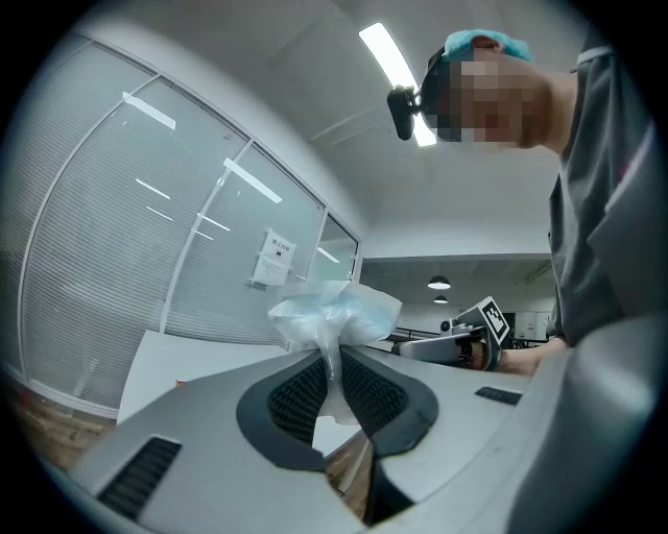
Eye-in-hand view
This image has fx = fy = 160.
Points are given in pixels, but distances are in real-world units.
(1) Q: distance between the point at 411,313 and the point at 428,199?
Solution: The distance from the point at 411,313 to the point at 428,199 is 5.25m.
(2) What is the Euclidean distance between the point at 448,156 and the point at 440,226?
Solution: The point at 440,226 lies at a distance from the point at 448,156 of about 1.12m.
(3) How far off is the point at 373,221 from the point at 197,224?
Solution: The distance from the point at 197,224 to the point at 373,221 is 2.55m.
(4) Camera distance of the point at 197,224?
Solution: From the lens, the point at 197,224 is about 0.85m away.
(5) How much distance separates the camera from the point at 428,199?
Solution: From the viewpoint of this photo, the point at 428,199 is 2.21m away.
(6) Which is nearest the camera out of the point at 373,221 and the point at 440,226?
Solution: Between the point at 373,221 and the point at 440,226, the lens is nearest to the point at 440,226.
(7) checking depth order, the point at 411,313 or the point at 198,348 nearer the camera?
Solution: Comparing the point at 411,313 and the point at 198,348, the smaller distance from the camera belongs to the point at 198,348.
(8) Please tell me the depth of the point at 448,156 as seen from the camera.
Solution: From the viewpoint of this photo, the point at 448,156 is 1.78m away.
